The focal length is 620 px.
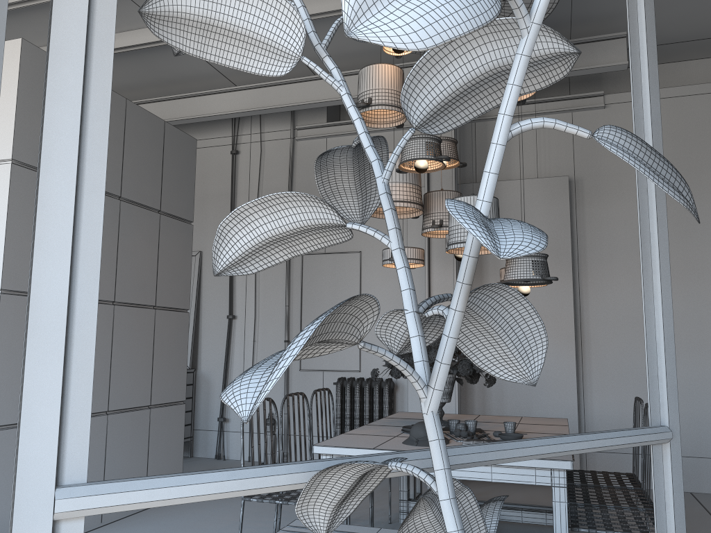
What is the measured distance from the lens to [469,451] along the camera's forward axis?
660 mm

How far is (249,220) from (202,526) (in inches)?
177

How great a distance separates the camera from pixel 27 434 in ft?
1.47

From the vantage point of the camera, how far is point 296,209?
0.47m

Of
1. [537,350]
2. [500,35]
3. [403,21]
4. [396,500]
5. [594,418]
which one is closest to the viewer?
[403,21]

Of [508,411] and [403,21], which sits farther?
[508,411]

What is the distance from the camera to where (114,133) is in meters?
4.77

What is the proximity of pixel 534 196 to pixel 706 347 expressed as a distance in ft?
6.93

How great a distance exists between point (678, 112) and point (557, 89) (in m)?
1.32

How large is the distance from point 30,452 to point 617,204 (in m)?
6.39

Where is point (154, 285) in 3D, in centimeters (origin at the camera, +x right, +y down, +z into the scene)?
(-169, 16, 518)

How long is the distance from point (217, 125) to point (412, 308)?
25.3ft

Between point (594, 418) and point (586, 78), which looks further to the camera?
point (586, 78)

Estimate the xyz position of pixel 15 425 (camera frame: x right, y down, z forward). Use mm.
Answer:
(-2116, 988, 3833)

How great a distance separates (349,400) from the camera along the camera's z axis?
6390 millimetres

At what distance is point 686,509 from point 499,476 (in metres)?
3.12

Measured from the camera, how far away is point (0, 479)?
3.70 metres

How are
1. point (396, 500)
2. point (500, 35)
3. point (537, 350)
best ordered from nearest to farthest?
point (500, 35)
point (537, 350)
point (396, 500)

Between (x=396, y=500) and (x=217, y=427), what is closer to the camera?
(x=396, y=500)

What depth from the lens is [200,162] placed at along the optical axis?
772cm

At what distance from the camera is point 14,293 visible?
3.86 meters

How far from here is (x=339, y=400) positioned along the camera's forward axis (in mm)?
6415

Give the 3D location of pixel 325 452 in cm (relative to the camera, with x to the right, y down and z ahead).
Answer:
(-15, 93, 307)
